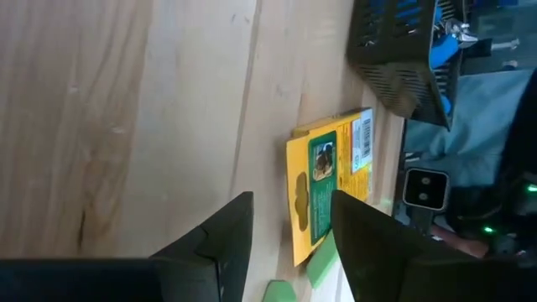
Query: Moving forward 10 cm along where it's aimed, does the hand stay short of the green block at (x=325, y=256)?
A. No
B. Yes
Result: A
Query: Is the green block at (x=325, y=256) sitting left or right of the fingertips?
A. left
B. right
Result: B
Query: My hand camera: how far up or down to the green block at (x=325, y=256) from my aim?
A. up: 6.3 cm
B. down: 6.3 cm
Result: B
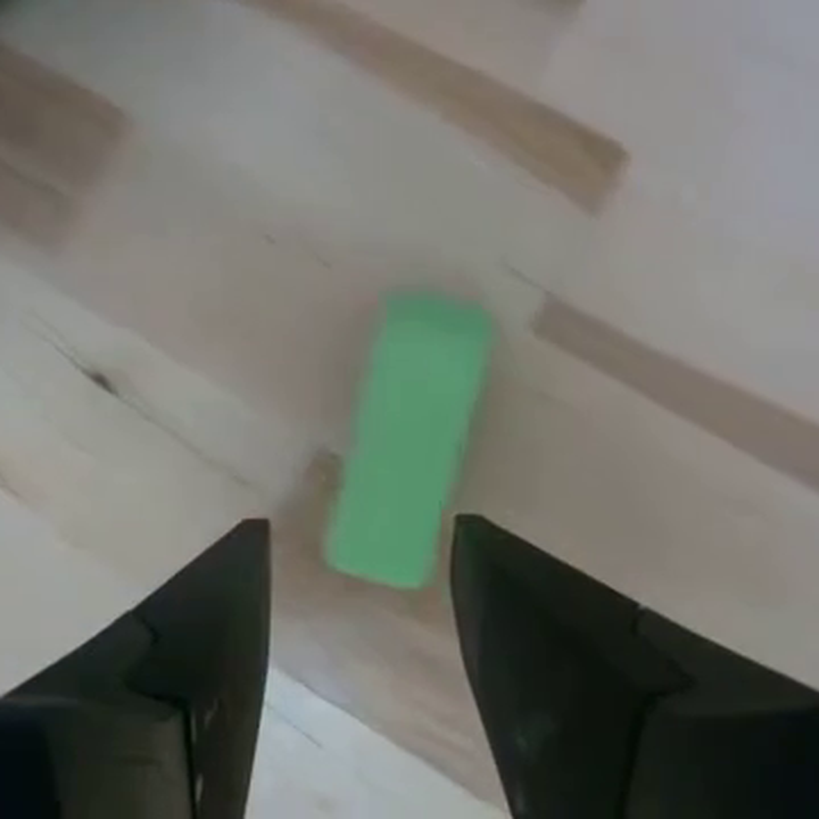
Query: Moving forward 2.8 cm along where it's aimed, does the hand stay short of the small bright green block at (x=435, y=340)?
A. Yes
B. No
Result: A
Query: Is the small bright green block at (x=435, y=340) sitting left or right of the fingertips?
A. left
B. right
Result: B
Query: My hand camera: how far up or down to the small bright green block at (x=435, y=340) from my aim?
Result: up: 1.9 cm
